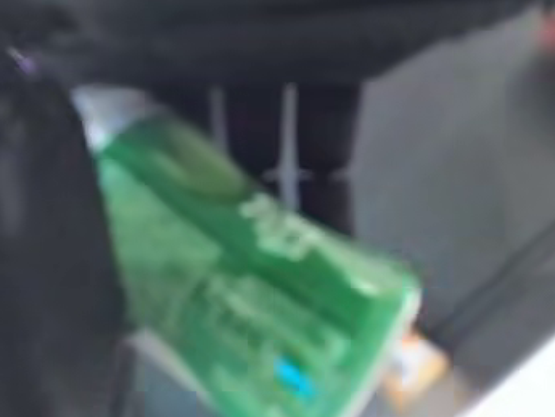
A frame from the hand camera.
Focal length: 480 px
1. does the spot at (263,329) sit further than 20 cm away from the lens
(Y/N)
N
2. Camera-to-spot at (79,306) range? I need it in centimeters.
That's 6.1 cm.
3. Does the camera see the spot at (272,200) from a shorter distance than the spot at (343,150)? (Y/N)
Y
